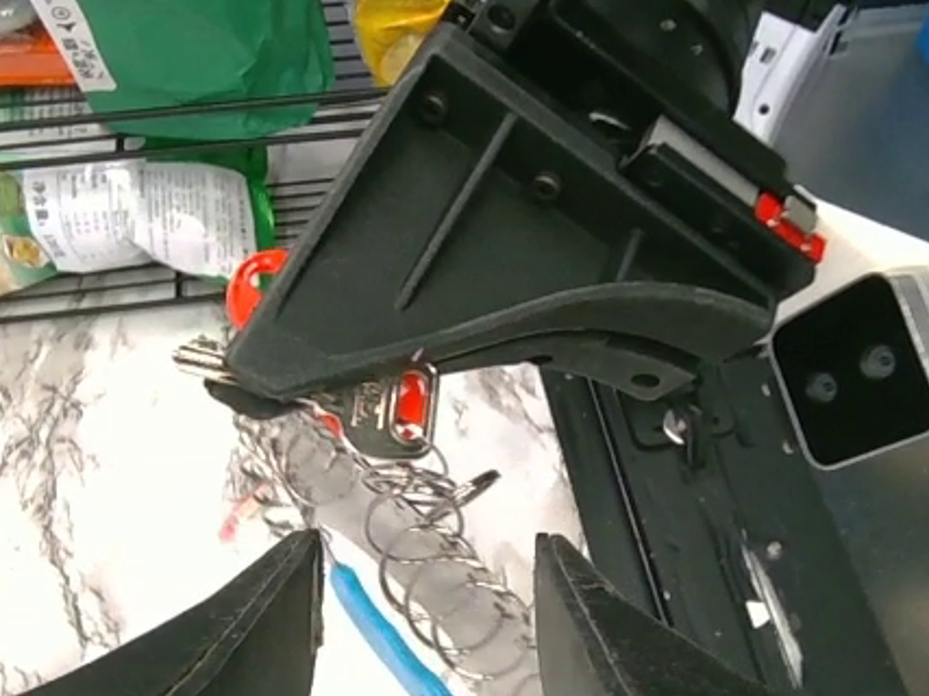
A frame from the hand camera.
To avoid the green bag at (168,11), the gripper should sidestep right.
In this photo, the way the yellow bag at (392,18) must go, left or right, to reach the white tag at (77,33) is left.
